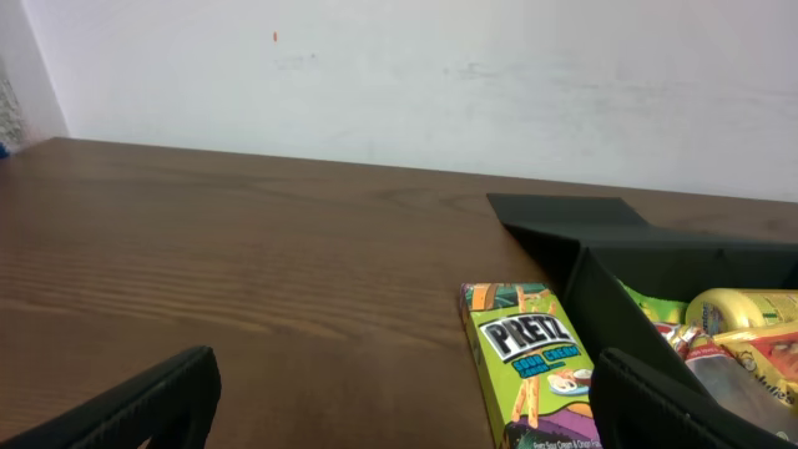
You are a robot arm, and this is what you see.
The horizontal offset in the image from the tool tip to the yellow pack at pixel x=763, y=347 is 0.24 m to the right.
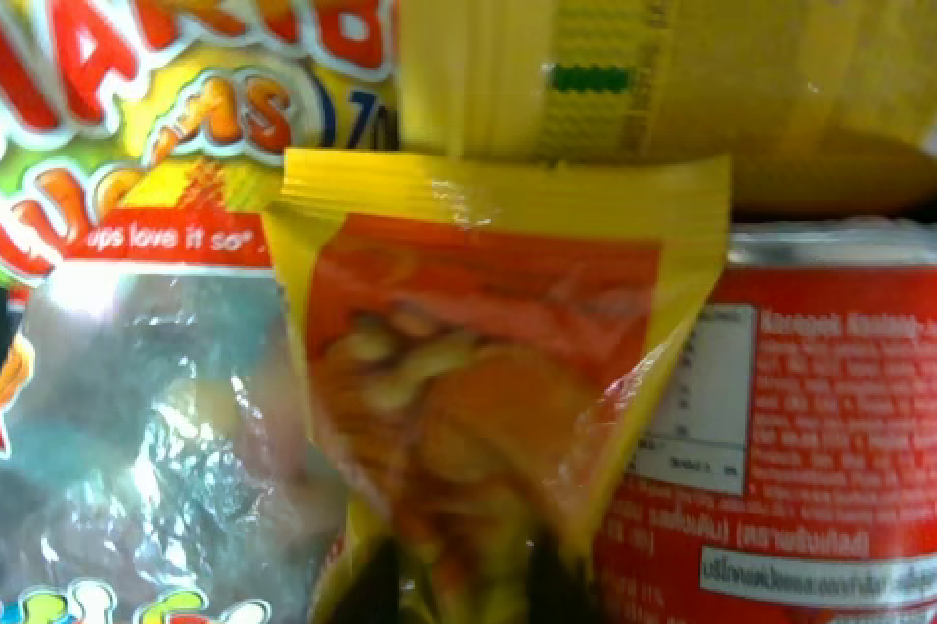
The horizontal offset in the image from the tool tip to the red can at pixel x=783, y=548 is 0.04 m to the right.
